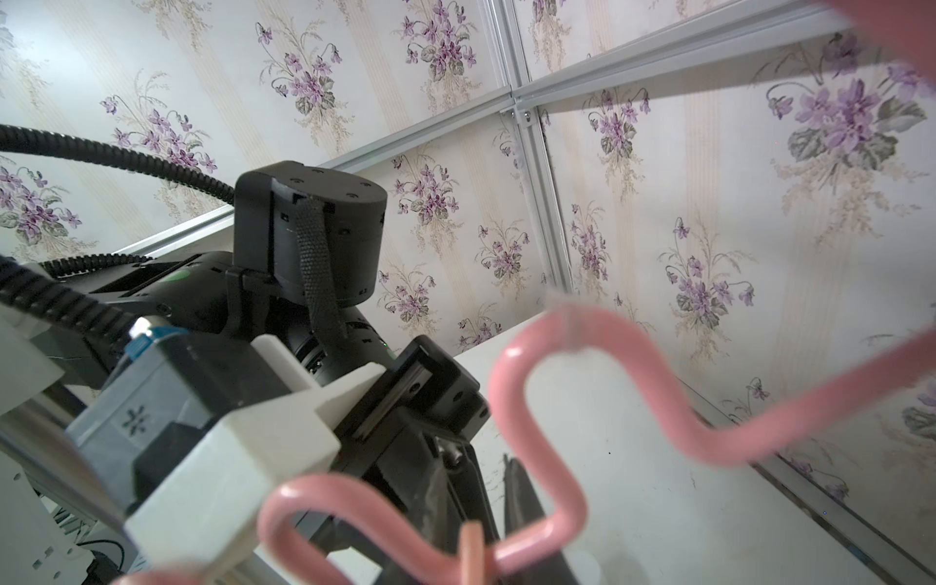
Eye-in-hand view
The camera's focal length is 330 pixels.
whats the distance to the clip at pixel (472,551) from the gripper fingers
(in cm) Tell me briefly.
The clip at pixel (472,551) lies roughly 2.5 centimeters from the fingertips.
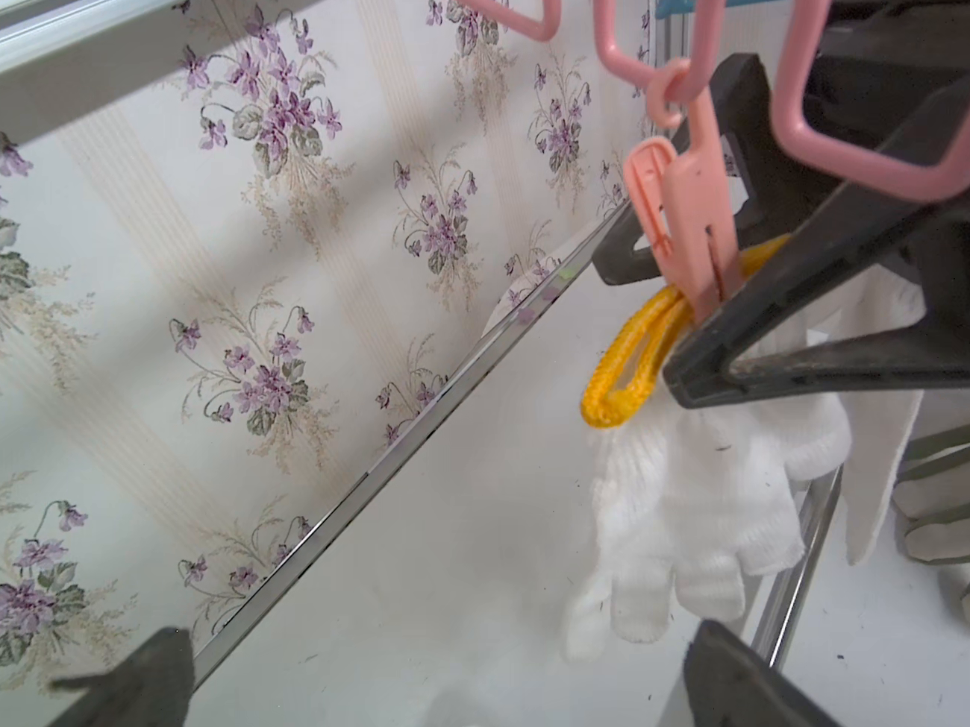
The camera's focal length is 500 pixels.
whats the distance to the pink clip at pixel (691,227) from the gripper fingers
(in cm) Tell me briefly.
The pink clip at pixel (691,227) lies roughly 10.9 centimeters from the fingertips.
